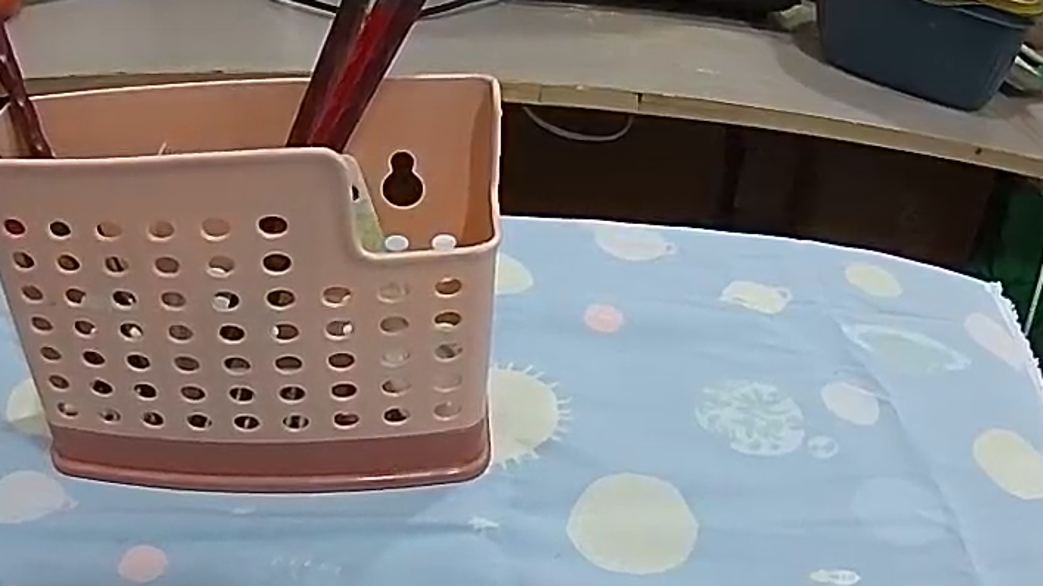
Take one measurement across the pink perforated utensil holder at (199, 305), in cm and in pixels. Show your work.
True size: about 16.1 cm
Opposite edges: (230, 81), (240, 490)
Size in the image = sqrt((240 - 230)^2 + (490 - 81)^2) = 409 px
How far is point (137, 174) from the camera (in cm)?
28.0
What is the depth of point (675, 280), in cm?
47.7
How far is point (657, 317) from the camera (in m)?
0.45
